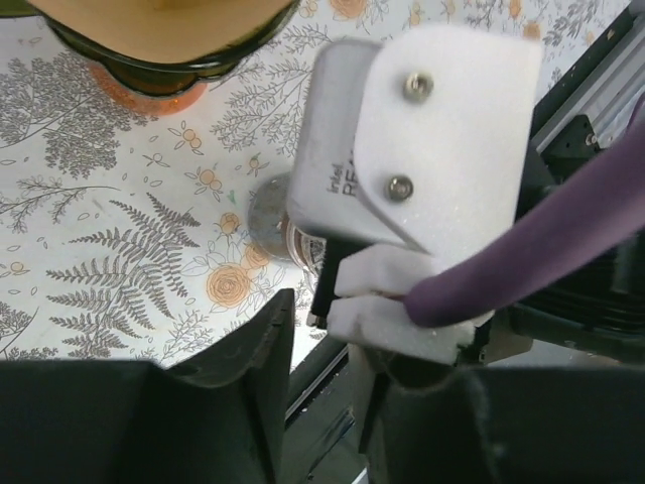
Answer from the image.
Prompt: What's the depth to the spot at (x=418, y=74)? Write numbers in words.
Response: three inches

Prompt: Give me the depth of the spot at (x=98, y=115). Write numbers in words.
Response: twelve inches

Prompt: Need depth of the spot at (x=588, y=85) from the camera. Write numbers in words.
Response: twenty inches

